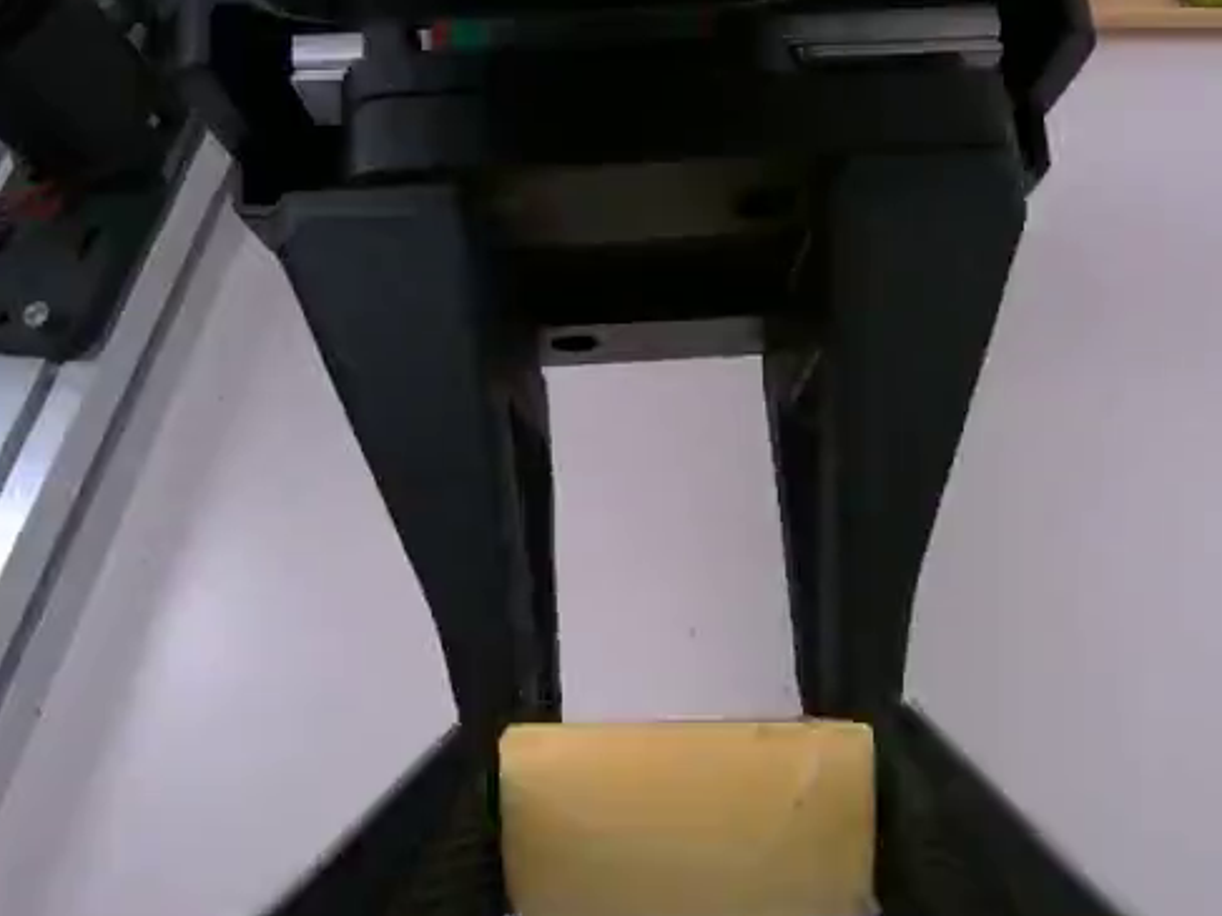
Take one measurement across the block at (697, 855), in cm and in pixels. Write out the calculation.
True size ~ 3.1 cm
Edge pixels: (503, 855), (874, 855)
Apparent size = 874 - 503 = 371 px
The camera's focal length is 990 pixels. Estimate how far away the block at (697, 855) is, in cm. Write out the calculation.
Depth = focal length * true size / apparent size = 990 * 3.1 / 371 = 8.3 cm
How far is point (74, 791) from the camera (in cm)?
32.7
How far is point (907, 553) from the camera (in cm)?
10.6
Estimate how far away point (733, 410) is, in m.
0.350
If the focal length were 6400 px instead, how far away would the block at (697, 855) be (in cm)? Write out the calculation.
Depth = focal length * true size / apparent size = 6400 * 3.1 / 371 = 53.5 cm
